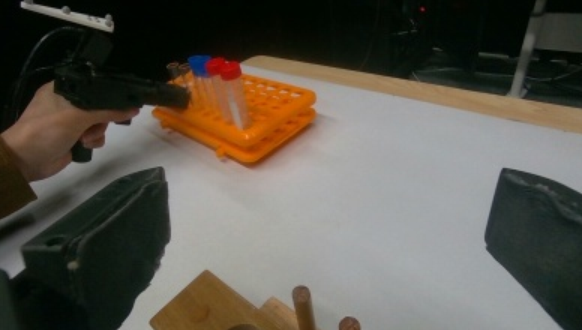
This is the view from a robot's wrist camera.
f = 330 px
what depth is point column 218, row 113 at It's about 0.386m away.
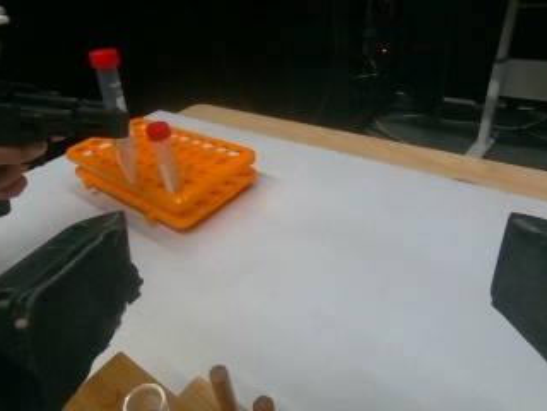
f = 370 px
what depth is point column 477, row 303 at It's about 0.283m away.
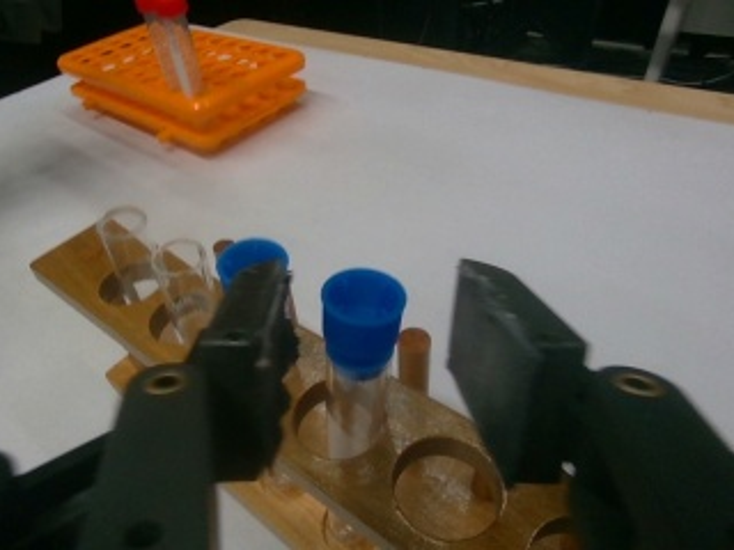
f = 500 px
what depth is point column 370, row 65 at It's about 0.511m away.
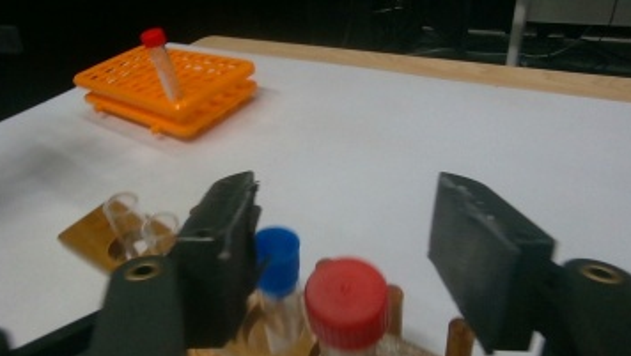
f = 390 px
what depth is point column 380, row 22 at It's about 1.824m away.
